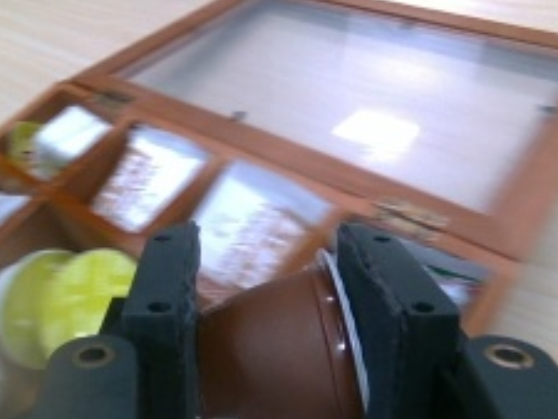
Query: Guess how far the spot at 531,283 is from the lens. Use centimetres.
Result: 24.9 cm.
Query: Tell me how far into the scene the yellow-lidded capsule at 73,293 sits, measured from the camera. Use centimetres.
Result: 22.2 cm.
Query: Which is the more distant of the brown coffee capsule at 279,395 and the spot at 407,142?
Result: The spot at 407,142.
